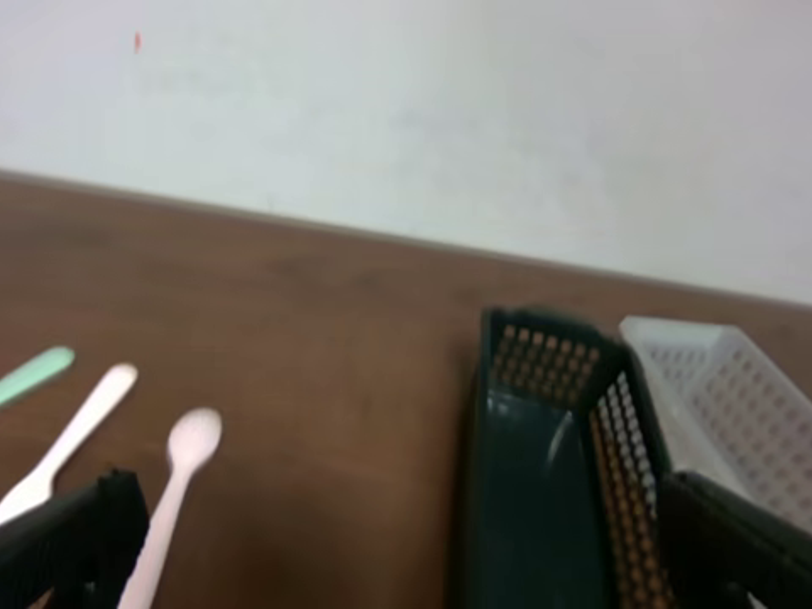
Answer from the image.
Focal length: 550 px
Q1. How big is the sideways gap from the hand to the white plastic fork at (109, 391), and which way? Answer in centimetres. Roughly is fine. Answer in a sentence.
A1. The side-to-side move that centers the gripper on the white plastic fork at (109, 391) is 21 centimetres to the left.

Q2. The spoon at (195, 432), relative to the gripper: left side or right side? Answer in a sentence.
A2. For alignment with the spoon at (195, 432), the direction of travel is left.

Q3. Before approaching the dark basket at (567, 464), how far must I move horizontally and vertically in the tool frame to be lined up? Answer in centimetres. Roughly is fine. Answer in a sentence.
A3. Aligning the claw with the dark basket at (567, 464) in the end effector's frame takes 14 centimetres to the right and 23 centimetres down.

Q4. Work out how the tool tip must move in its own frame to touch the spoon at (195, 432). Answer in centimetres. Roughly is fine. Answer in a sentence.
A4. The fingertips will meet the spoon at (195, 432) after a gripper-frame move of 14 centimetres to the left, 18 centimetres down and 24 centimetres forward.

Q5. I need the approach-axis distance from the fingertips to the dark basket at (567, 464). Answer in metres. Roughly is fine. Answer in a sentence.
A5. The approach-axis offset between the TCP and the dark basket at (567, 464) is 0.27 metres.

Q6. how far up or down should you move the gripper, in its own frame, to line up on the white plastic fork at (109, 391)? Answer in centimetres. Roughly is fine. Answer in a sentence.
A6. In the gripper frame, the vertical correction needed to align with the white plastic fork at (109, 391) is 16 centimetres down.

